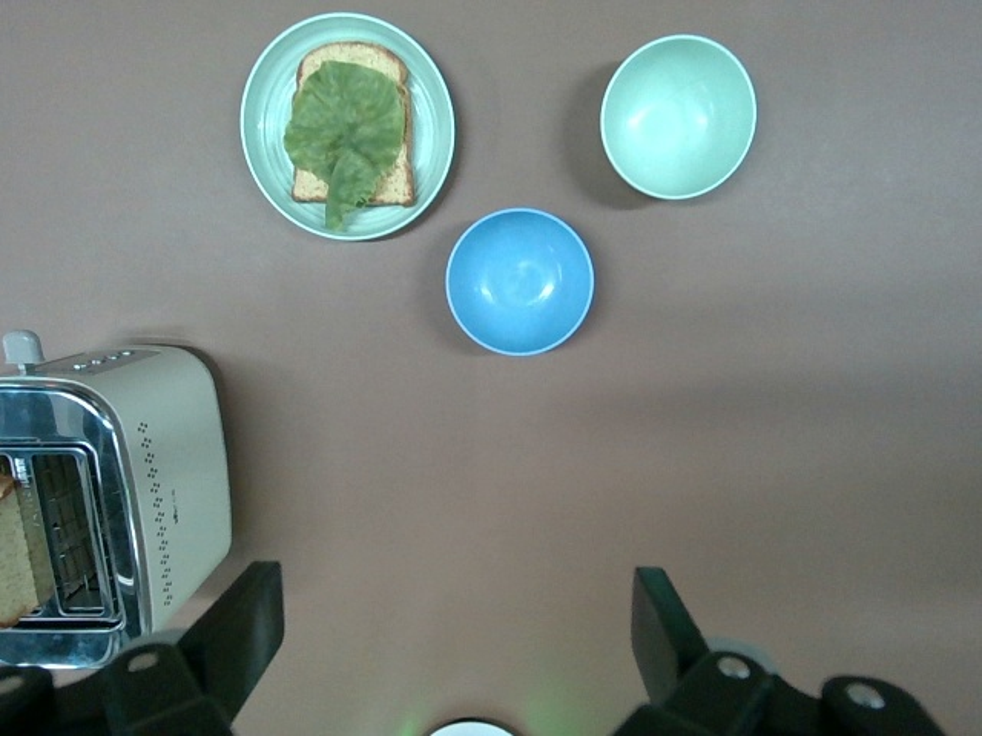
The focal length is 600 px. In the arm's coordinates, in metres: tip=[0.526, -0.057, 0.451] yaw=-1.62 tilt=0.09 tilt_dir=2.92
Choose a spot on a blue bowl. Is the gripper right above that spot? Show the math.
Blue bowl: pixel (519, 269)
Spot straight below the gripper: (492, 357)
Offset right in the image ~ 0.028 m
Offset up in the image ~ 0.089 m
Image right, in the arm's axes = (cos(yaw), sin(yaw)) = (cos(-1.62), sin(-1.62)) = (-0.049, -0.999)
Image up, in the arm's axes = (-sin(yaw), cos(yaw)) = (0.999, -0.049)
Move = offset right * image right + offset up * image up = 0.028 * (-0.049, -0.999) + 0.089 * (0.999, -0.049) = (0.088, -0.032) m
Target = tip + move = (0.526, -0.057) + (0.088, -0.032) = (0.614, -0.089) m
Distance to move = sqrt(0.088**2 + (-0.032)**2) = 0.094 m
Lined up (within 0.02 m)? 0.094 >= 0.02, so no
